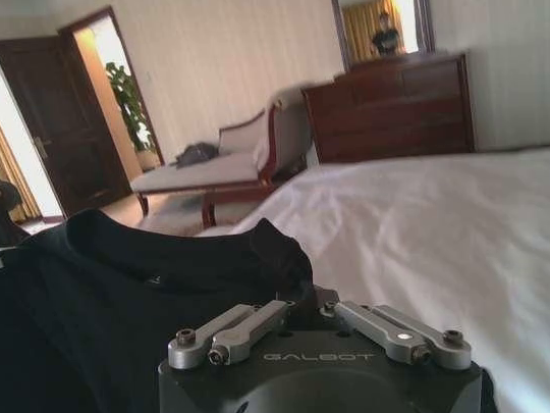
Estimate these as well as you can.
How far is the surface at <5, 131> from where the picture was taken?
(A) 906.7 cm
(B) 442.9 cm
(B) 442.9 cm
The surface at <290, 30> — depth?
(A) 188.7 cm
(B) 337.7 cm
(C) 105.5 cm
(B) 337.7 cm
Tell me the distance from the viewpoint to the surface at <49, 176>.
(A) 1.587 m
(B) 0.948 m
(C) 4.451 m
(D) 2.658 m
(C) 4.451 m
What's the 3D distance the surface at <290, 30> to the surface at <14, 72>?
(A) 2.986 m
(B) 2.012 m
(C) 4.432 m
(A) 2.986 m
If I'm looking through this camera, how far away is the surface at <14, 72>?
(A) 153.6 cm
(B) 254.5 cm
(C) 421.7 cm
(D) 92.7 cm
(C) 421.7 cm
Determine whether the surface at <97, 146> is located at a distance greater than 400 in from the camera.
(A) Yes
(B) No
(B) No
